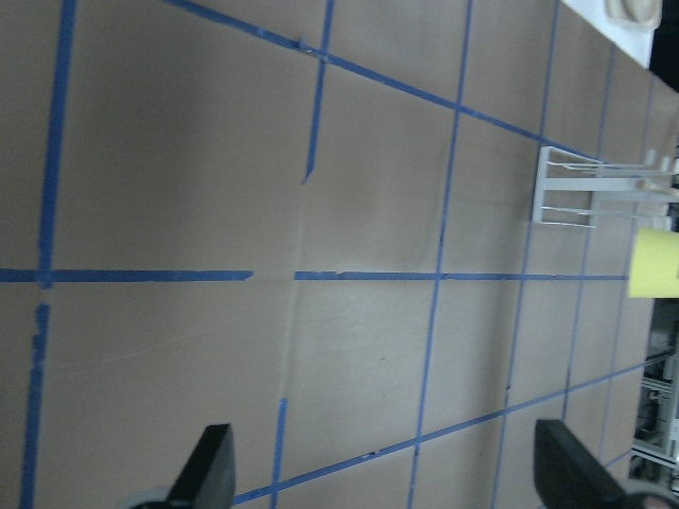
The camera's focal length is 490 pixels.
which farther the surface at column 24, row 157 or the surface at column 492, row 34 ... The surface at column 492, row 34.
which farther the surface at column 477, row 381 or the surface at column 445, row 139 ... The surface at column 477, row 381.
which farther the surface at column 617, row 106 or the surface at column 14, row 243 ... The surface at column 617, row 106.
